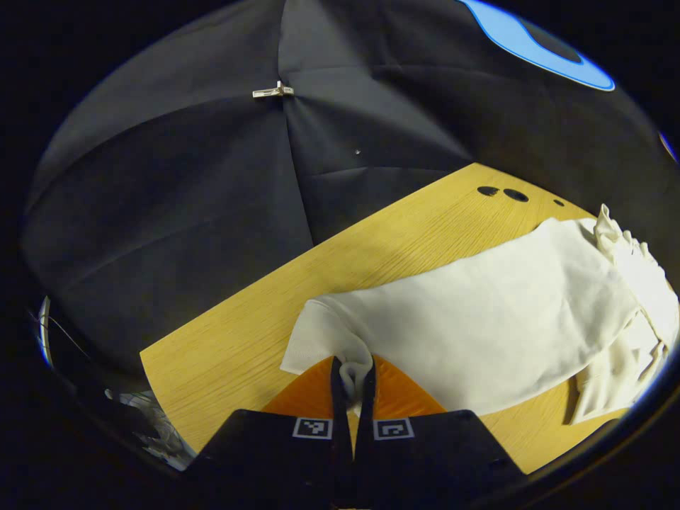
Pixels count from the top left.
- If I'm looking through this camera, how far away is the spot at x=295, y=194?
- 57.3 centimetres
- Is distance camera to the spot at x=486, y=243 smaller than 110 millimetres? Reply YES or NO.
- NO
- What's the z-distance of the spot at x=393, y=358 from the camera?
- 14.5 centimetres
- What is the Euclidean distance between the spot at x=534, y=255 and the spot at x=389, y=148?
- 46.4 centimetres
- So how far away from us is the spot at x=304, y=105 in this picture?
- 45.3 centimetres
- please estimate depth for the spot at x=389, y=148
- 52.6 centimetres
